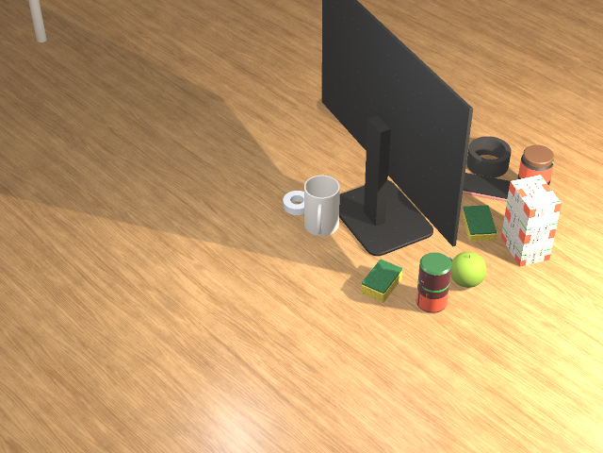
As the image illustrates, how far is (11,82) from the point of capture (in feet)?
9.434

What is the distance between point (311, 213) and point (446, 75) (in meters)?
0.722

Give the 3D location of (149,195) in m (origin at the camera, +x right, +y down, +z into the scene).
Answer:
(-0.362, -0.073, 2.532)

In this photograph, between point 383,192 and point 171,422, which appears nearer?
point 171,422

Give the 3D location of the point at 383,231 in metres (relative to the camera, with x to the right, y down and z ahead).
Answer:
(0.187, 0.012, 2.419)

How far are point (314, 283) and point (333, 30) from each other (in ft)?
1.841

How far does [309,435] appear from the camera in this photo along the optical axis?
202.3cm

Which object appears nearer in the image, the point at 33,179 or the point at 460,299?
the point at 460,299

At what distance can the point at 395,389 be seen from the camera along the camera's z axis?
2102 millimetres

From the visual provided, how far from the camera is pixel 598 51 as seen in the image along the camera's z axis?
2.961 metres

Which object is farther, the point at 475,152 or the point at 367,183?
the point at 475,152

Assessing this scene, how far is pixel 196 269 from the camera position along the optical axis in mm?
2350

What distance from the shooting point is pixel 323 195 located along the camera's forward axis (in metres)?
2.443

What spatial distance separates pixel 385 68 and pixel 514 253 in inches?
20.27

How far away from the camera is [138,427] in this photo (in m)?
2.039

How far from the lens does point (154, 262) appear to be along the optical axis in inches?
93.17

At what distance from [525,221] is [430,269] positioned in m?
0.255

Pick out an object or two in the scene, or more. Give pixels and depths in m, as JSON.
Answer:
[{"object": "monitor", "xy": [394, 131], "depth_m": 2.250}, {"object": "can", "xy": [433, 282], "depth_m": 2.182}]
